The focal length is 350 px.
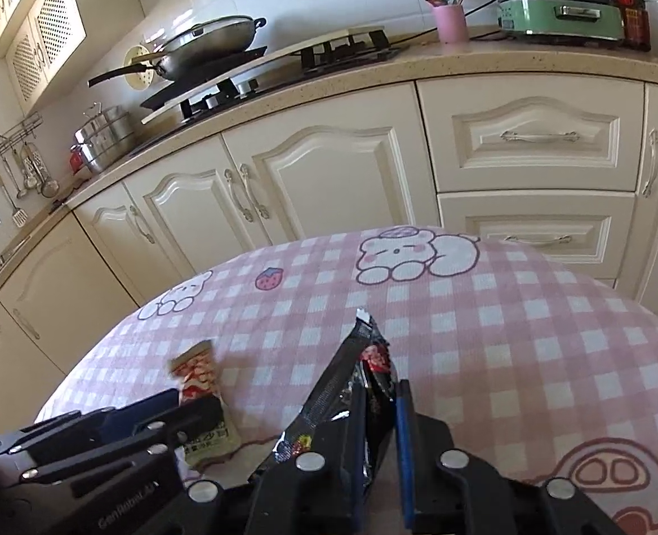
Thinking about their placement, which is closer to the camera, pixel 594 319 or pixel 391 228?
pixel 594 319

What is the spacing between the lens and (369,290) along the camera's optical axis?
205 mm

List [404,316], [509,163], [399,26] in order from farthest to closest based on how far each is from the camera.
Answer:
[399,26]
[509,163]
[404,316]

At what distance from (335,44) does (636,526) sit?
1017 mm

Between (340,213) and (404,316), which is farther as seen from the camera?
(340,213)

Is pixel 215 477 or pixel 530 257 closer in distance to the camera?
pixel 215 477

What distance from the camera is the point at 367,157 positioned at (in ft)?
2.07

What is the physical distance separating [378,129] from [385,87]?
83 mm

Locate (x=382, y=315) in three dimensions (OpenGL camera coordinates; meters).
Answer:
(0.029, -0.026, -0.186)

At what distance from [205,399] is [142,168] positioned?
859mm

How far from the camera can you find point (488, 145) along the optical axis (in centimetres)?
53.6

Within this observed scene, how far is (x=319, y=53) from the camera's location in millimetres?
820

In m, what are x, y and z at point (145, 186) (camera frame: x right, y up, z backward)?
(-0.513, 0.234, -0.852)

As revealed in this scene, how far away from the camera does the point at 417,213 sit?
0.68 m

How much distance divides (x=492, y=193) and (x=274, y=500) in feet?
2.13

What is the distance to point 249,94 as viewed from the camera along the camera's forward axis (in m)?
0.73

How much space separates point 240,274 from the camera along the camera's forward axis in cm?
27.1

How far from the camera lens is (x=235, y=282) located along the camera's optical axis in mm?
265

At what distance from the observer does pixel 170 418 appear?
13.9 centimetres

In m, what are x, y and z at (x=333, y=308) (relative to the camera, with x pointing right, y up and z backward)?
(0.002, -0.024, -0.204)

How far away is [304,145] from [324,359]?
0.56m

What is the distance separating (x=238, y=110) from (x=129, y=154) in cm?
95.8

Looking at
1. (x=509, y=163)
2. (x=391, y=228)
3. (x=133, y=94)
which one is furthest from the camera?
(x=133, y=94)
